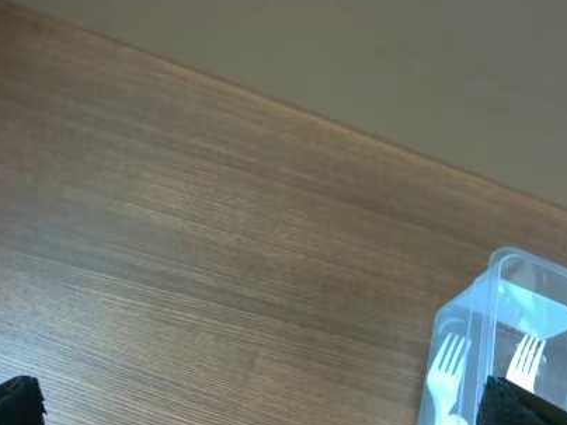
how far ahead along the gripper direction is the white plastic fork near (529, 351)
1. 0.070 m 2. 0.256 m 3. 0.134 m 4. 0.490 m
2
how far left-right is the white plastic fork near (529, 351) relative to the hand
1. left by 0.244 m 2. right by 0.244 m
2
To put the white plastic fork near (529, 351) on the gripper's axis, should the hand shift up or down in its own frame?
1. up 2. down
2
